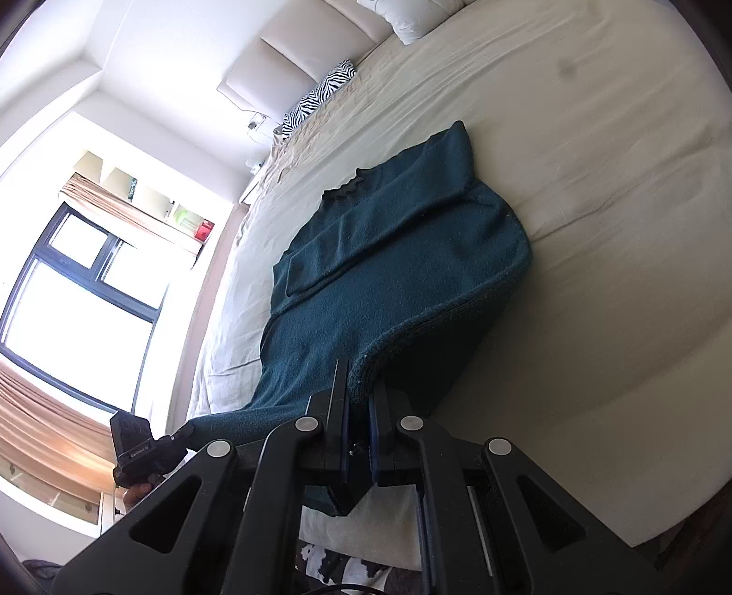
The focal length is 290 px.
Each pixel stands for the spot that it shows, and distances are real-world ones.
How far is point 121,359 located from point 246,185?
1947mm

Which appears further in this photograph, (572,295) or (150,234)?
(150,234)

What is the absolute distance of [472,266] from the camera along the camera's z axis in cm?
28.4

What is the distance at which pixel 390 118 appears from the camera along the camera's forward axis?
1.969ft

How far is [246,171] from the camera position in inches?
87.43

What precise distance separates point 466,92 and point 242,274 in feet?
2.561

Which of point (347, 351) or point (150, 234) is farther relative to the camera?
point (150, 234)

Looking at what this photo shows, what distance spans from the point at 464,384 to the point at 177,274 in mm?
2982

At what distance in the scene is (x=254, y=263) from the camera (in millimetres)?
797

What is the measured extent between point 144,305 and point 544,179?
2.941 meters

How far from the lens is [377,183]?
1.612 feet

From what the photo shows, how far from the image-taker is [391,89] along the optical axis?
704 mm

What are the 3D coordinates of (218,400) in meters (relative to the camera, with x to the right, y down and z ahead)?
(-0.362, 0.256, 0.607)

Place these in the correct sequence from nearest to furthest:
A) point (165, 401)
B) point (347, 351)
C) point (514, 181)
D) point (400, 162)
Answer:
point (514, 181) → point (347, 351) → point (400, 162) → point (165, 401)

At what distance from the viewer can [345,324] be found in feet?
1.285

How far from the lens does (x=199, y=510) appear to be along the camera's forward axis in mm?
42

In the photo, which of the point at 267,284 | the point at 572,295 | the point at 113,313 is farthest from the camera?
the point at 113,313

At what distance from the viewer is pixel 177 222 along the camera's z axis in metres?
2.280

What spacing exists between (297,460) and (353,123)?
92.0 centimetres

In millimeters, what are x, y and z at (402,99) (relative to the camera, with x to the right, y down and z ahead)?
(99, -505, 600)

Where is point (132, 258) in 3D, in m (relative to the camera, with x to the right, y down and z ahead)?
(-2.290, -0.377, 2.101)

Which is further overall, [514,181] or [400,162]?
[400,162]

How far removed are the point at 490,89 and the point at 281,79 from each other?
168.6 centimetres
